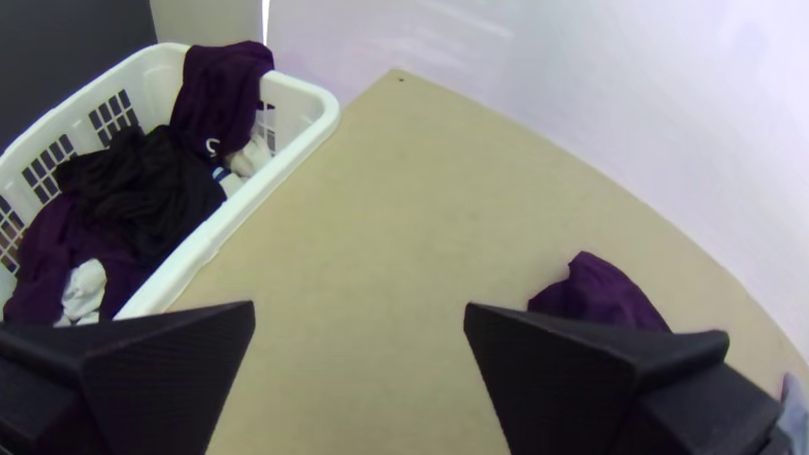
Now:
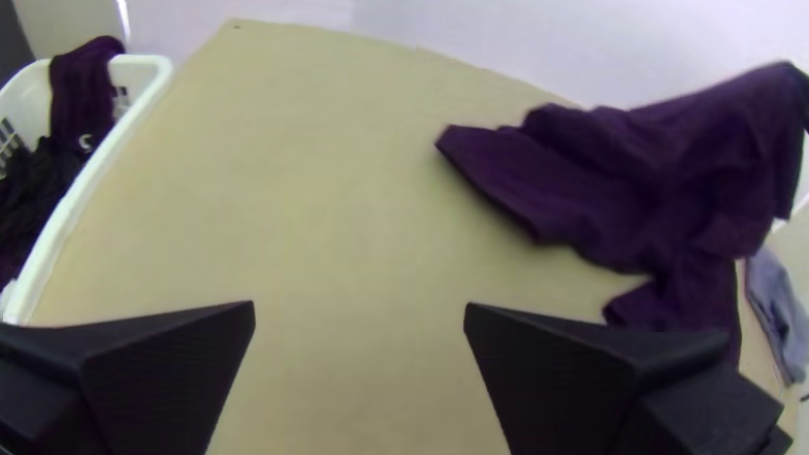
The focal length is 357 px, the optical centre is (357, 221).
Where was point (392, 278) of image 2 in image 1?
hidden
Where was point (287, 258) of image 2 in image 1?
[444, 352]
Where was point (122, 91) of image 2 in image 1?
[267, 108]
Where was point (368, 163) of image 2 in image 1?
[523, 271]
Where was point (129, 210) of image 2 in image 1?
[283, 259]
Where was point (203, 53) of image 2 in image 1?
[367, 99]
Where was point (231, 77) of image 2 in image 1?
[398, 139]
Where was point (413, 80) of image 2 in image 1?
[563, 188]
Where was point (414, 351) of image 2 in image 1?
hidden
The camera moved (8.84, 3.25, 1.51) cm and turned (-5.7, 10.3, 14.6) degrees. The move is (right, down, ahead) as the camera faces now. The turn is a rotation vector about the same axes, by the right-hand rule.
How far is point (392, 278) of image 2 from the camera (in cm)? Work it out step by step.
Same point in image 1: hidden, so can't triangulate
Depth by eye ≈ 25.1 cm
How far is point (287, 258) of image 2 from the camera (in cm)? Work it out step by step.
Same point in image 1: (444, 352)
Lens distortion: too large to triangulate
Depth by eye ≈ 25.0 cm
